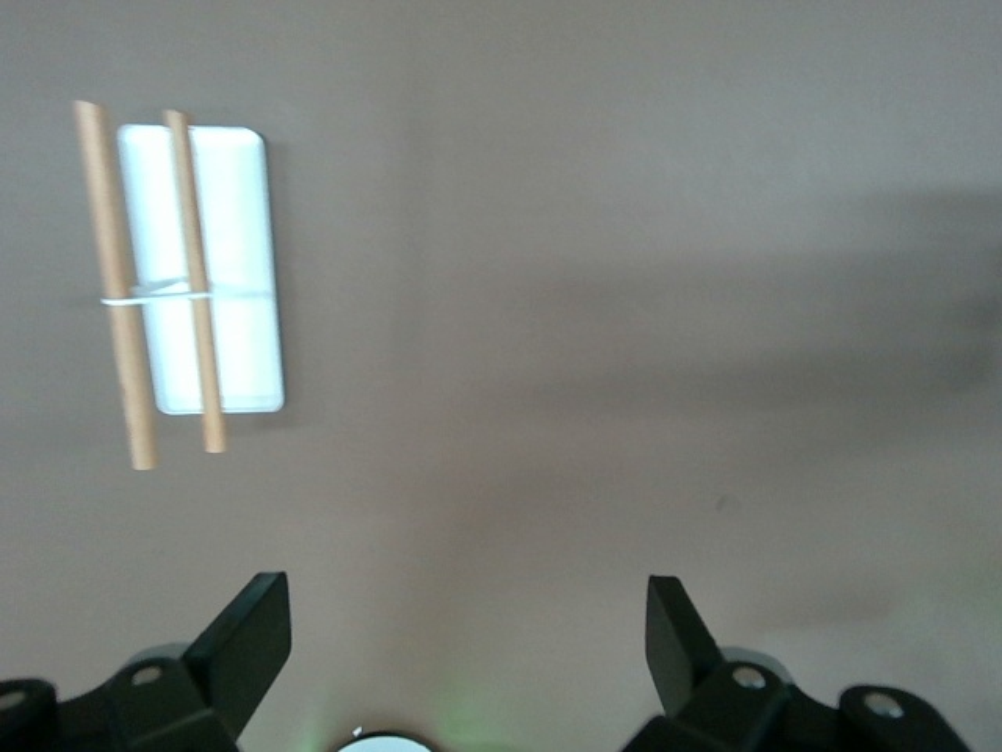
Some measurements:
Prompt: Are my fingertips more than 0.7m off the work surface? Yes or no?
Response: no

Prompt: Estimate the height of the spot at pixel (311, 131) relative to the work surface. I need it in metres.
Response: around 0.000m

